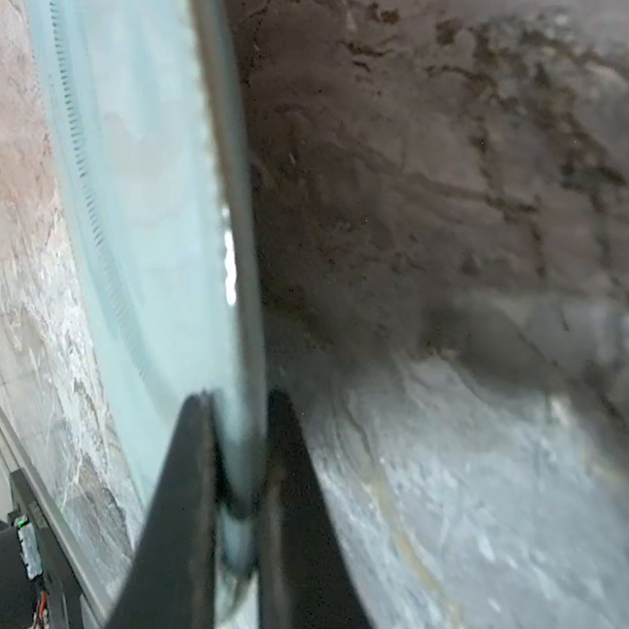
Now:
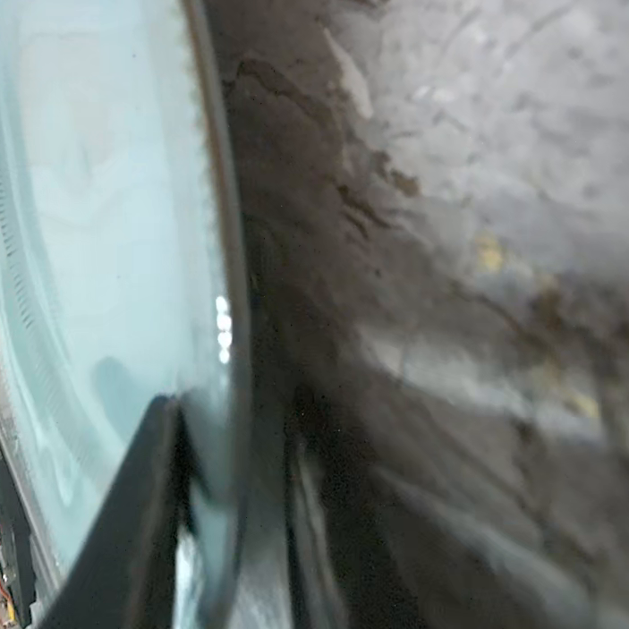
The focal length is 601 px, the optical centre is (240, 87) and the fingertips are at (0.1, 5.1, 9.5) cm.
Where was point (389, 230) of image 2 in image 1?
[384, 56]
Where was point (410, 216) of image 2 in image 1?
[395, 38]
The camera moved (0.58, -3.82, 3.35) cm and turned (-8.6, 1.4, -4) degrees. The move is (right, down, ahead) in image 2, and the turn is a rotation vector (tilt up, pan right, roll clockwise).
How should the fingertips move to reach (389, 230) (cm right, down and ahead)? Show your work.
In image 1: (384, 56)
Lens distortion: small
Corrected for the turn = (384, 56) rotated by (8.6, -1.4, 4) degrees = (376, -25)
Parallax in y = -25 − 230 = -255 px
Pixels from centre = -25 − 87 = -112 px
Depth = (focal length × move down − pixels from centre × move ahead) ÷ parallax = (601 × (-3.82) − (-112) × 3.35) ÷ (-255) = (-2295.82 − (-375.2)) ÷ (-255) = -1920.62 ÷ (-255) = 7.5 cm
Right of the camera = (x − centre x) × depth ÷ focal length = (389 − 240) × 7.5 ÷ 601 = 1.9 cm
Down from the camera = (y − centre y) × depth ÷ focal length = (230 − 87) × 7.5 ÷ 601 = 1.8 cm
From the fingertips = (right, down, depth) − fingertips = (1.9, 1.8, 7.5) − (0.1, 5.1, 9.5) = (1.8, -3.3, -2.0) cm
Between the fingers? no
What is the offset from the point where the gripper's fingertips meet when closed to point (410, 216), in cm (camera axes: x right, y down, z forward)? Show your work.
In image 1: (395, 38)
Lens distortion: small
Corrected for the turn = (395, 38) rotated by (8.6, -1.4, 4) degrees = (389, -43)
Parallax in y = -43 − 216 = -259 px
Pixels from centre = -43 − 87 = -130 px
Depth = (focal length × move down − pixels from centre × move ahead) ÷ parallax = (601 × (-3.82) − (-130) × 3.35) ÷ (-259) = (-2295.82 − (-435.5)) ÷ (-259) = -1860.32 ÷ (-259) = 7.2 cm
Right of the camera = (x − centre x) × depth ÷ focal length = (410 − 240) × 7.2 ÷ 601 = 2.0 cm
Down from the camera = (y − centre y) × depth ÷ focal length = (216 − 87) × 7.2 ÷ 601 = 1.5 cm
From the fingertips = (right, down, depth) − fingertips = (2.0, 1.5, 7.2) − (0.1, 5.1, 9.5) = (1.9, -3.6, -2.3) cm
Between the fingers? no
